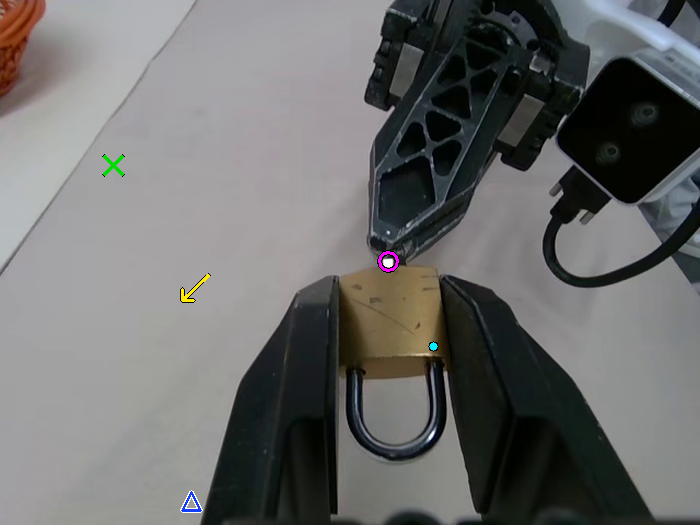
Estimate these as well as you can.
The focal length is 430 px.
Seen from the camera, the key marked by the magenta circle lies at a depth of 4.0 inches.
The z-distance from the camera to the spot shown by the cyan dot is 3.6 inches.
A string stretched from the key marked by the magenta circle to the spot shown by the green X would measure 11.4 inches.
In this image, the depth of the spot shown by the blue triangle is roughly 6.6 inches.
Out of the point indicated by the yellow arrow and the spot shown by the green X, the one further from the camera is the spot shown by the green X.
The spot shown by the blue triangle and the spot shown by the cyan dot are 5.3 inches apart.
